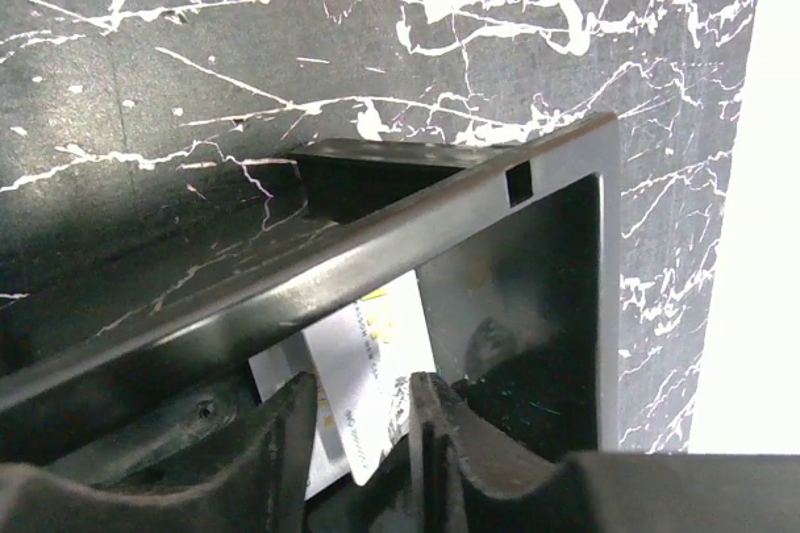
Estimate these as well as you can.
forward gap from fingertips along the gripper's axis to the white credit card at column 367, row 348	16 millimetres
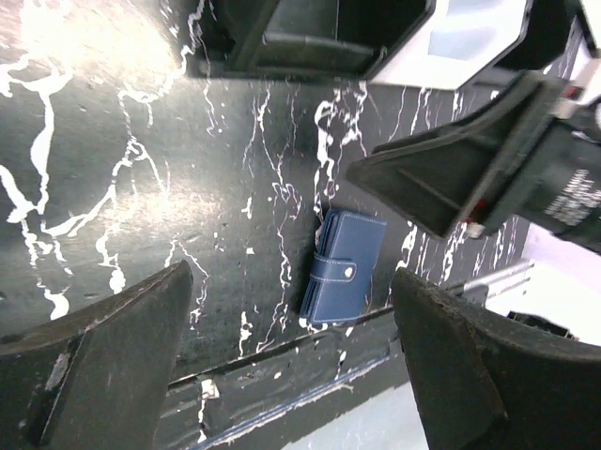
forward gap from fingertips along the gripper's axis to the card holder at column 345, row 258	108 millimetres
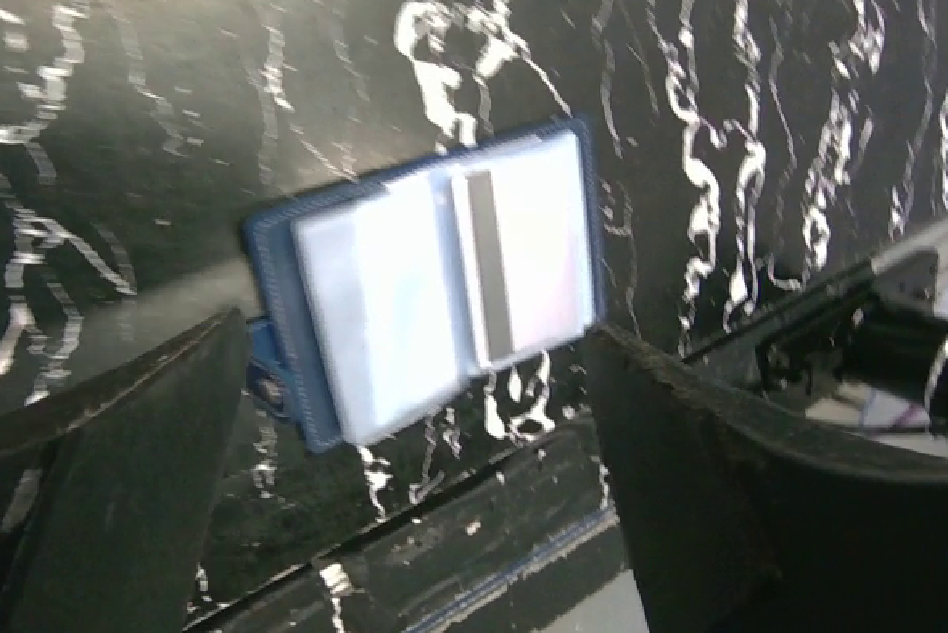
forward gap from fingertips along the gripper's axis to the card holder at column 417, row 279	74 millimetres
